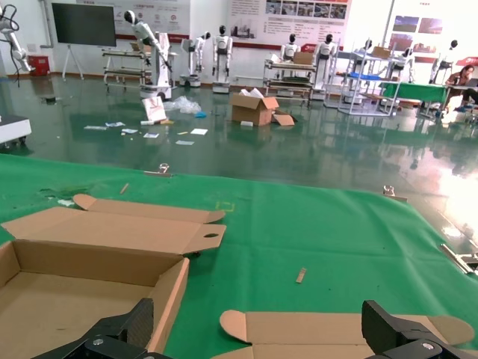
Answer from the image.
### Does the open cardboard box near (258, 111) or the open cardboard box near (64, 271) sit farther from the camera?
As for the open cardboard box near (258, 111) and the open cardboard box near (64, 271), the farther away is the open cardboard box near (258, 111).

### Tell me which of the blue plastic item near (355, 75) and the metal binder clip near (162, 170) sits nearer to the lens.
In this photo, of the blue plastic item near (355, 75) and the metal binder clip near (162, 170), the one closer to the camera is the metal binder clip.

